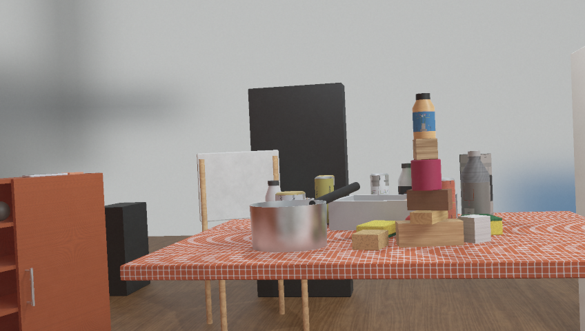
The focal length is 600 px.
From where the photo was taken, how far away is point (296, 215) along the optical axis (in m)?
1.234

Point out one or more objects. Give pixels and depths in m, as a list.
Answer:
- block (430, 200): 1.234 m
- cylinder (425, 174): 1.221 m

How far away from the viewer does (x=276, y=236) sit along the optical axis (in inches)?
48.76

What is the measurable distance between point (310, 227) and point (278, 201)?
0.170 m

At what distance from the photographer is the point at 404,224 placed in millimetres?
1229

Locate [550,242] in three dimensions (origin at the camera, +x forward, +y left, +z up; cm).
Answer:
(121.1, -52.4, -15.6)

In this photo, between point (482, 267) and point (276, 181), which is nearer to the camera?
point (482, 267)

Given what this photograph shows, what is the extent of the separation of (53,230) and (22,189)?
8.22 inches

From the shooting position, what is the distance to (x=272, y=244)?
124.3 centimetres

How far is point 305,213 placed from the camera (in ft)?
4.070

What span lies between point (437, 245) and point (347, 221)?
34.6 cm

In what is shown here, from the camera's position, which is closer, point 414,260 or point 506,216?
point 414,260

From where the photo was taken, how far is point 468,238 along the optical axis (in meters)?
1.253

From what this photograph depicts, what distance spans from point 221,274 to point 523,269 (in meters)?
0.545

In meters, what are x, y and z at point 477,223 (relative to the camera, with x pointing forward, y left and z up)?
(1.240, -0.384, -0.120)

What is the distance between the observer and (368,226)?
1.363 m

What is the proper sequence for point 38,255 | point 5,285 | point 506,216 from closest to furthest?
point 506,216
point 38,255
point 5,285

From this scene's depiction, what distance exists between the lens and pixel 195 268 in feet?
3.743
